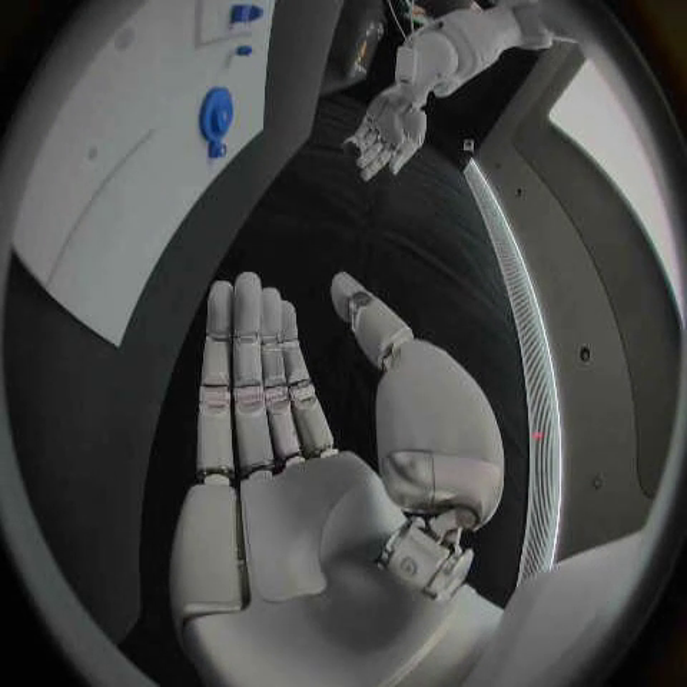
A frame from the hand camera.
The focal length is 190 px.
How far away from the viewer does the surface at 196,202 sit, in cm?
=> The distance between the lens and the surface at 196,202 is 20.5 cm.
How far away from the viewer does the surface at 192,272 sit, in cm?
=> The distance between the lens and the surface at 192,272 is 25.8 cm.
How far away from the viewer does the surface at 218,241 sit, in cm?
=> The distance between the lens and the surface at 218,241 is 31.2 cm.
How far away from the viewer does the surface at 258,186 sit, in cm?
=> The distance between the lens and the surface at 258,186 is 39.6 cm.
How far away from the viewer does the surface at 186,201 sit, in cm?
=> The distance between the lens and the surface at 186,201 is 18.3 cm.
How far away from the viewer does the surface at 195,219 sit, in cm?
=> The distance between the lens and the surface at 195,219 is 21.7 cm.
